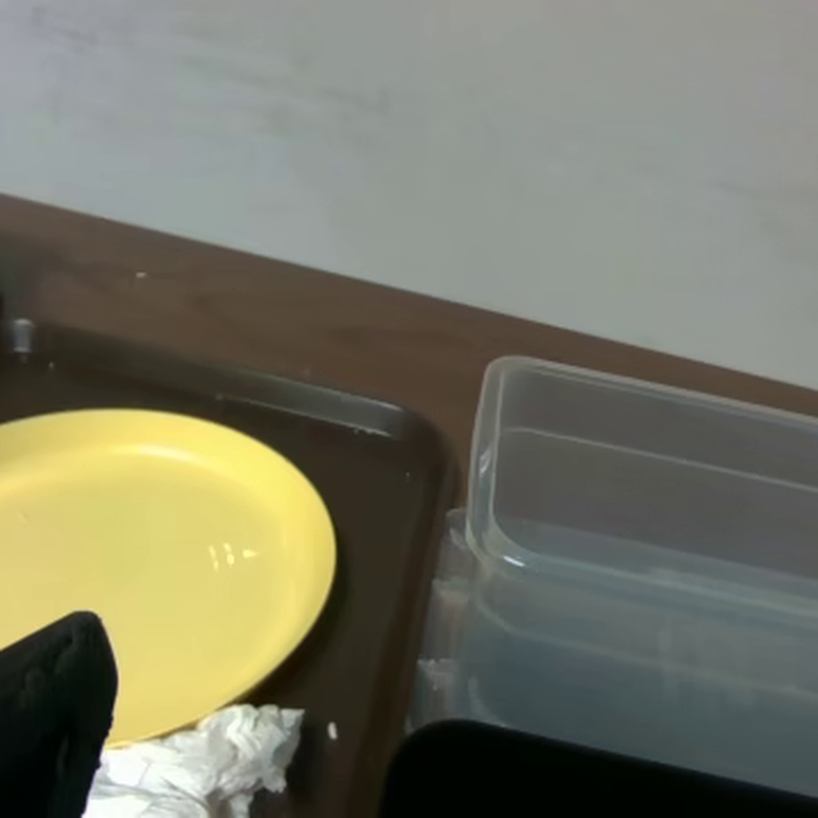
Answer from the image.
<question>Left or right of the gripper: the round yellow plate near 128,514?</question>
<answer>left</answer>
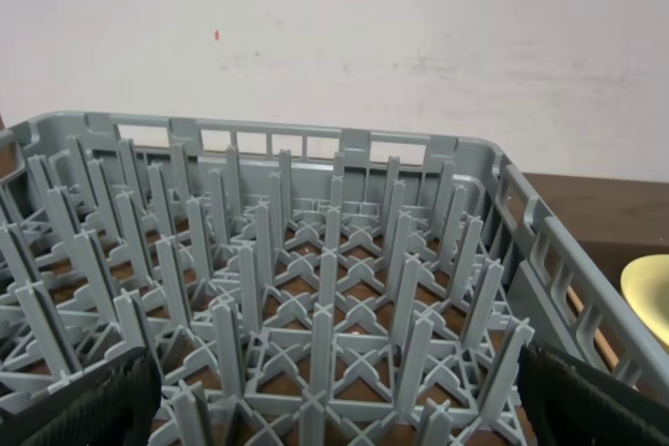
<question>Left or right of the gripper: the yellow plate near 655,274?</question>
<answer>right</answer>
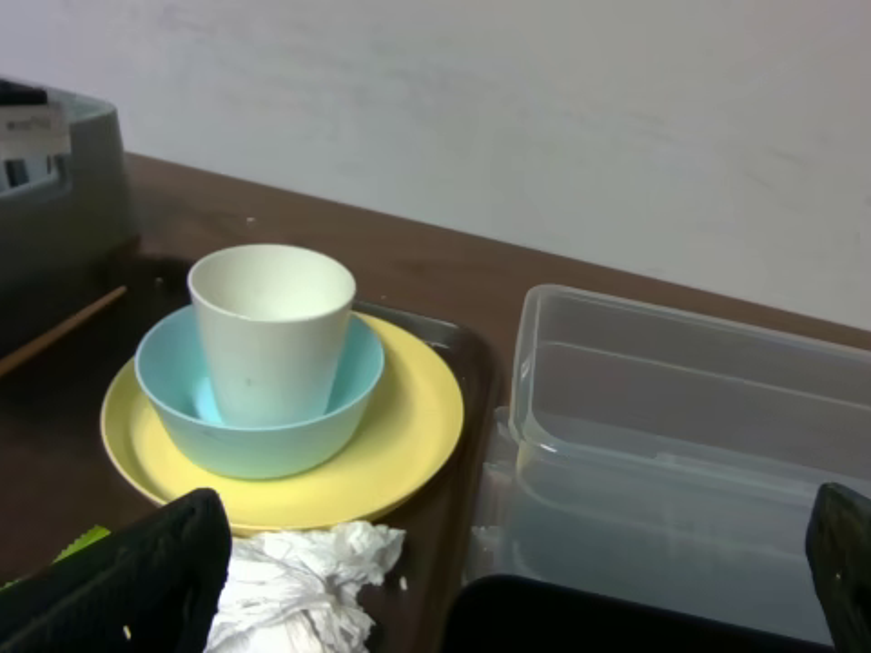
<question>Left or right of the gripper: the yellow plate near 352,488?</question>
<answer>left</answer>
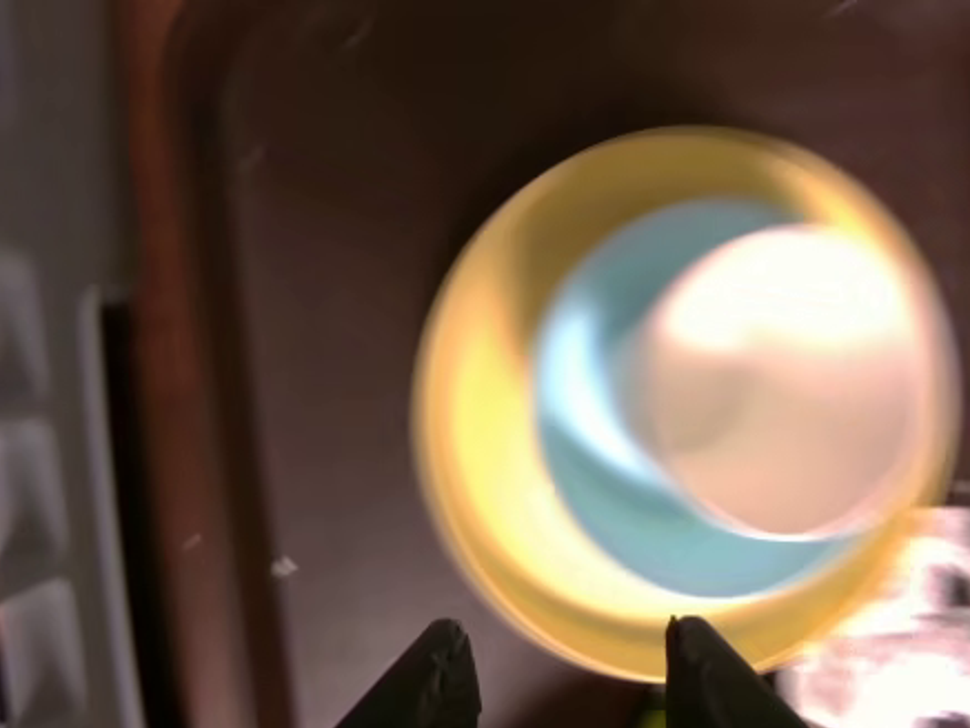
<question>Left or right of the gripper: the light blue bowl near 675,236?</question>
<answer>right</answer>
